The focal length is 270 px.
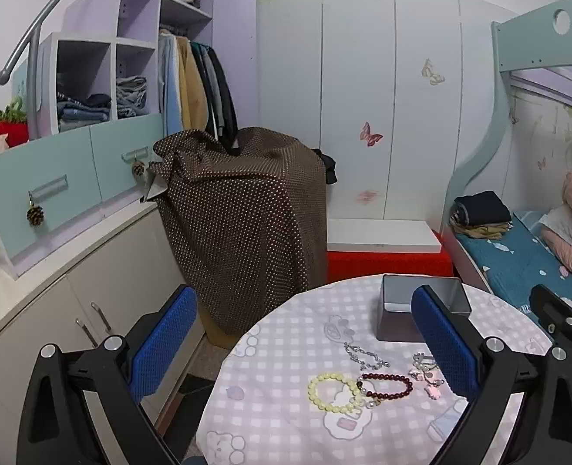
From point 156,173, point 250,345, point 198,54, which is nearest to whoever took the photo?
point 250,345

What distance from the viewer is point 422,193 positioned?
4.530ft

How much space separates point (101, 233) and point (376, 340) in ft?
2.34

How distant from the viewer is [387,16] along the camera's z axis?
983mm

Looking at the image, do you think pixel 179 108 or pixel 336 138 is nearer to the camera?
pixel 179 108

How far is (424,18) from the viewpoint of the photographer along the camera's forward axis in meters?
0.93

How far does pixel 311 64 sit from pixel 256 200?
0.92 metres

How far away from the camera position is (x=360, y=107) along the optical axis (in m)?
1.25

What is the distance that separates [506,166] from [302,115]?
50.19 inches

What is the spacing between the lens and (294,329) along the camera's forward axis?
0.42 meters

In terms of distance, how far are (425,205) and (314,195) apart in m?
0.83

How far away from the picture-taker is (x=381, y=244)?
1.25 meters

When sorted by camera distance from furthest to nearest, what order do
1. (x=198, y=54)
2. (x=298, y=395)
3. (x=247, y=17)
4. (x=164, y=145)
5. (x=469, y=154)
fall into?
(x=469, y=154) > (x=247, y=17) > (x=198, y=54) > (x=164, y=145) > (x=298, y=395)

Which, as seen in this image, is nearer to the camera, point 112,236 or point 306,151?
point 112,236

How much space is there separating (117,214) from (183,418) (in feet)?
2.66

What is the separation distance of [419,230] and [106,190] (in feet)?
4.75

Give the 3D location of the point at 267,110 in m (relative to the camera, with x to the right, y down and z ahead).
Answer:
(-0.108, -0.658, 1.344)

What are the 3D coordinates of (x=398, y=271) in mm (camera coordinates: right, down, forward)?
(554, 200, 1238)

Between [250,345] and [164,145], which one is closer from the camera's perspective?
[250,345]

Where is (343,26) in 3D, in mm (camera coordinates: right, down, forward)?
(281, -1066, 1064)

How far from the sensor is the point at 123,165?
74.6 cm

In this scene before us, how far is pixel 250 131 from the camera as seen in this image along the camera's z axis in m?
1.28

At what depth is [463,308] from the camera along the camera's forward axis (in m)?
0.34
